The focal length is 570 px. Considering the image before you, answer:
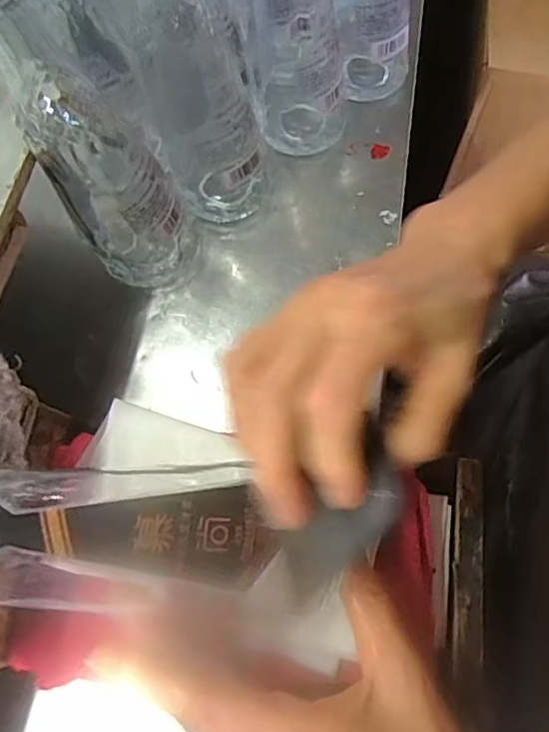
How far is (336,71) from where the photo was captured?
352 mm

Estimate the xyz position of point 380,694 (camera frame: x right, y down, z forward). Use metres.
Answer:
(0.042, 0.119, 0.225)

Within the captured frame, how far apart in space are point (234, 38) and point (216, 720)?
1.187 ft

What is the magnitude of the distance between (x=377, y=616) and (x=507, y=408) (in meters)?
0.193

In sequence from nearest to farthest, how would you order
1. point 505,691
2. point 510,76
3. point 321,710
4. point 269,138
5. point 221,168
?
point 321,710 → point 505,691 → point 221,168 → point 269,138 → point 510,76

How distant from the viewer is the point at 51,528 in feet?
0.708

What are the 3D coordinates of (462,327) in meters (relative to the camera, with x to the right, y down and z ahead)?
(0.075, -0.017, 0.215)

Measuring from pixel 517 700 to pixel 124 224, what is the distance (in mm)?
313

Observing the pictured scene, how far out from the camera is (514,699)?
0.928 ft

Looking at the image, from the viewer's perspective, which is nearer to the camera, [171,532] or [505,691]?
[171,532]

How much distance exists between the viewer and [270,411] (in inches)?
7.84

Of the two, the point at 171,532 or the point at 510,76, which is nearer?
the point at 171,532

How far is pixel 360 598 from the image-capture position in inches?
9.53

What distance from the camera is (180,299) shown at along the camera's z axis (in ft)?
1.283

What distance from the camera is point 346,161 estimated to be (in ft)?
1.335

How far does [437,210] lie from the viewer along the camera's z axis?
0.865ft

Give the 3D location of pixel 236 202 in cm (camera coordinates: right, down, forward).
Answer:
(-2.5, -11.9, 39.5)

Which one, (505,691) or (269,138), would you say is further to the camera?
(269,138)

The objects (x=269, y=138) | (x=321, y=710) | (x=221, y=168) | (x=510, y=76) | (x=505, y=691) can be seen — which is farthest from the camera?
(x=510, y=76)

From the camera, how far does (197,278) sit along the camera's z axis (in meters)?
0.398

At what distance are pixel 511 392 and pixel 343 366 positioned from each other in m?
0.233

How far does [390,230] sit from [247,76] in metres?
0.146

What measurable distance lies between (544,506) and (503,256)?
12.7cm
